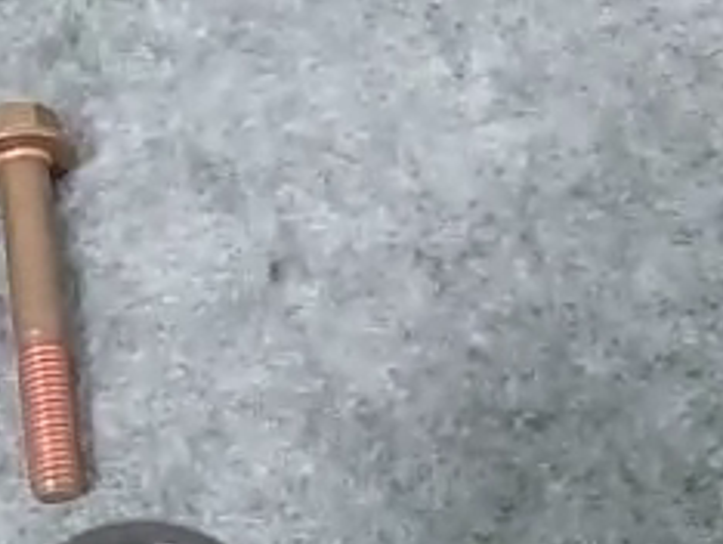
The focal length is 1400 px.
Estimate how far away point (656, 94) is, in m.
0.244
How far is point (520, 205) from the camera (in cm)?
24.2
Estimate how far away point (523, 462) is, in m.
0.225
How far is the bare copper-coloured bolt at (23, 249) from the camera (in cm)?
25.6
